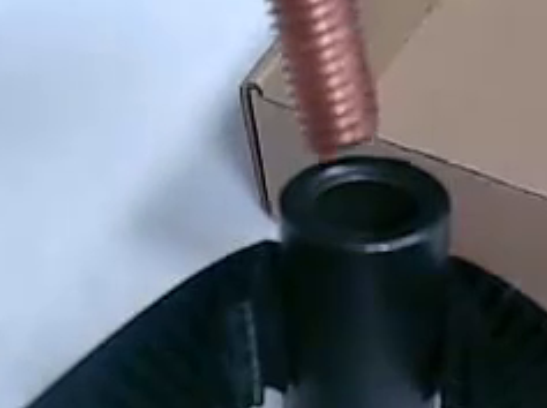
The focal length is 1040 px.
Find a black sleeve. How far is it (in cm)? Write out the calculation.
Location: (368, 291)
Edges: (288, 323), (445, 325)
Apparent size = sqrt((445 - 288)^2 + (325 - 323)^2) = 157 px
Physical size ≈ 1.9 cm
Depth = focal length * physical size / apparent size = 1040 * 1.9 / 157 = 12.6 cm
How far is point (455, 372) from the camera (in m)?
0.125
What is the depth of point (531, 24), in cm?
32.8
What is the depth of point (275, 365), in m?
0.128
